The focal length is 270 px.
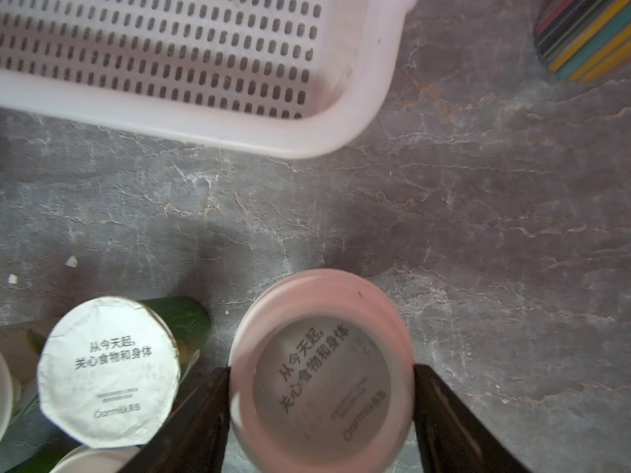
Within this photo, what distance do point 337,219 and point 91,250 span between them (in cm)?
19.2

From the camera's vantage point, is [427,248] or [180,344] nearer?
[180,344]

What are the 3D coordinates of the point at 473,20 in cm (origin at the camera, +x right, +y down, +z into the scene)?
(12.3, -15.6, 20.1)

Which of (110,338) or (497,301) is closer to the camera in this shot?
(110,338)

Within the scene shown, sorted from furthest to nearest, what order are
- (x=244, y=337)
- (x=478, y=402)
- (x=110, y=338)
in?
(x=478, y=402) > (x=110, y=338) > (x=244, y=337)

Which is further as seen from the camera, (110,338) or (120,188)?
(120,188)

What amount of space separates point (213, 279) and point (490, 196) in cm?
21.8

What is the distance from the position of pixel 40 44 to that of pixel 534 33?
1.255 feet

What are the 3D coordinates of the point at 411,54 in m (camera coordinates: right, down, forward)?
(0.075, -0.131, 0.202)

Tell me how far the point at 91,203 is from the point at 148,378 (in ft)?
0.476

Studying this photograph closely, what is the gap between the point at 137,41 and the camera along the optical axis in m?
0.206

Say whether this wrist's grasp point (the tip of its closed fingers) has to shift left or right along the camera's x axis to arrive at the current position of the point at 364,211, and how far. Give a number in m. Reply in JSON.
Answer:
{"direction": "right", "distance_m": 0.036}

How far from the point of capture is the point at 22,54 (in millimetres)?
207

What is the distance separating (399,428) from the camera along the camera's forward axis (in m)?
0.087

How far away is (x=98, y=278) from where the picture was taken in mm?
208

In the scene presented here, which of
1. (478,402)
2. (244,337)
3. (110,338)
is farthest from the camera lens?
(478,402)

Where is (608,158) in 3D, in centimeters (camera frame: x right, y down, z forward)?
(22.0, -5.5, 19.6)

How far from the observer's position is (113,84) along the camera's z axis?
0.677 ft

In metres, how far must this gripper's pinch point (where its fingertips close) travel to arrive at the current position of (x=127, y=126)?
0.115

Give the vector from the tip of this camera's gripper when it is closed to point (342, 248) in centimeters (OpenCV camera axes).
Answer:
(1.9, -4.0, 10.6)

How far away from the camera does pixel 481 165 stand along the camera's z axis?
0.199m

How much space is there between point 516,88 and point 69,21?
349 millimetres

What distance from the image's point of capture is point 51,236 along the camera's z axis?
0.209 meters

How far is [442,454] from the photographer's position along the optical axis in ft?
0.237

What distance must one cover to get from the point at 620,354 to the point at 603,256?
67mm

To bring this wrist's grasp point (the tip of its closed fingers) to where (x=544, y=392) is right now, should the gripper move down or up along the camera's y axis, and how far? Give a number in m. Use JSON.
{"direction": "down", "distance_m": 0.058}

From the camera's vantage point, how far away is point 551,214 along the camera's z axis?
0.197 meters
